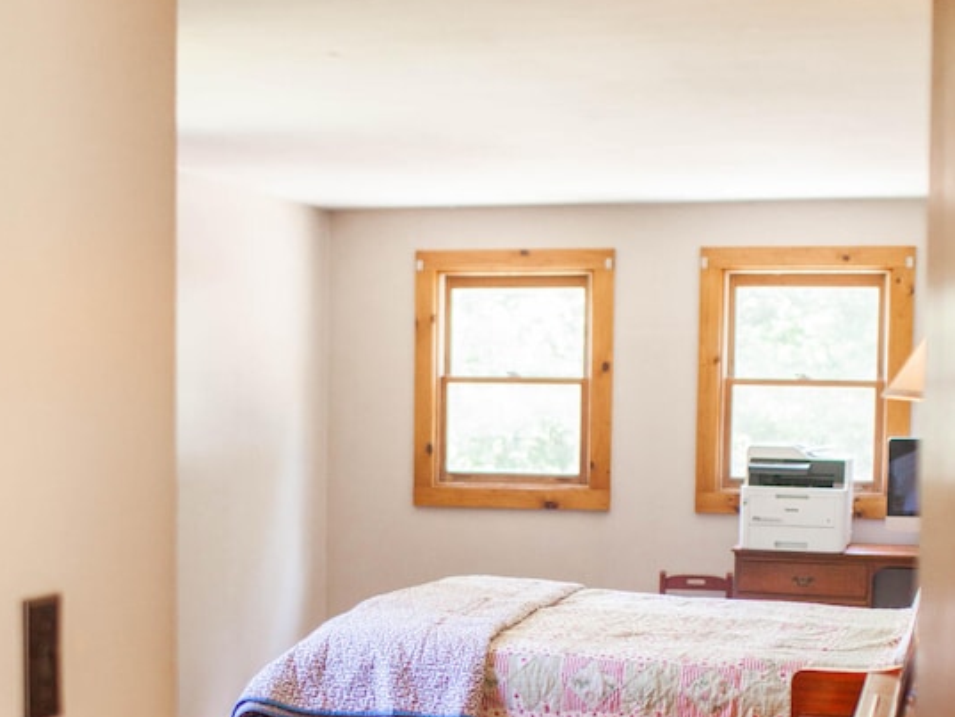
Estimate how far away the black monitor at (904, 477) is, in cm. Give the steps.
Endpoints: (903, 437), (902, 518)
Actual size ≈ 33.7 cm
Size in pixels = √((903 - 902)² + (518 - 437)²) = 81 px
Focal length ≈ 1630 px
Distance = focal length × actual size / size in pixels = 1630 × 33.7 / 81 = 678.2 cm
